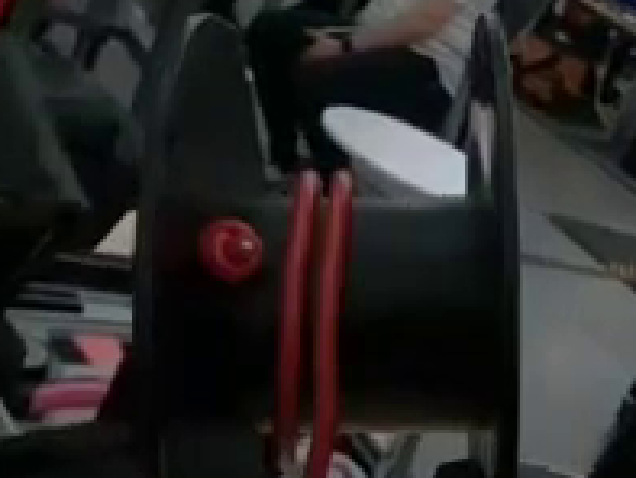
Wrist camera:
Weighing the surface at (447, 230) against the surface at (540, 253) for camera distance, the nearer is the surface at (447, 230).
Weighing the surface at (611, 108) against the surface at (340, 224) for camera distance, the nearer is the surface at (340, 224).
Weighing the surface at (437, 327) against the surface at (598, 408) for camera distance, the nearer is the surface at (437, 327).
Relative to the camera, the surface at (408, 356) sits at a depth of 4.7 inches.
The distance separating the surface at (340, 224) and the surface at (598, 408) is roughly 116.2 inches.
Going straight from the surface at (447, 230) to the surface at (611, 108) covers 210.3 inches.
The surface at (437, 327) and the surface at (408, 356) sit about 0.2 inches from each other.
